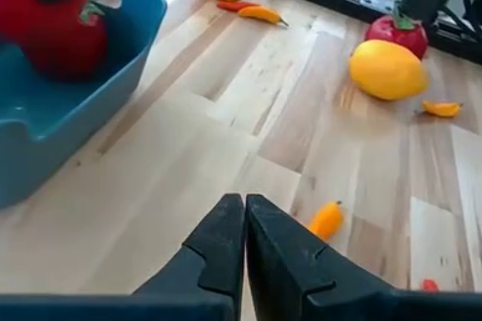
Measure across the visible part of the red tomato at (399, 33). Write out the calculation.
Real size ≈ 6.2 cm
Endpoints: (372, 24), (428, 43)
Size in the image = sqrt((428 - 372)^2 + (43 - 24)^2) = 59 px
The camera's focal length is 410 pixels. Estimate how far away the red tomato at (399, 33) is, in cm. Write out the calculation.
Depth = focal length * real size / size in the image = 410 * 6.2 / 59 = 43.1 cm
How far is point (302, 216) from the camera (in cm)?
28.5
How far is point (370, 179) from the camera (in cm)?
33.1
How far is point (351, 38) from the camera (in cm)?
53.9
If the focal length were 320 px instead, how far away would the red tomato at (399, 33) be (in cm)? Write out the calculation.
Depth = focal length * real size / size in the image = 320 * 6.2 / 59 = 33.6 cm
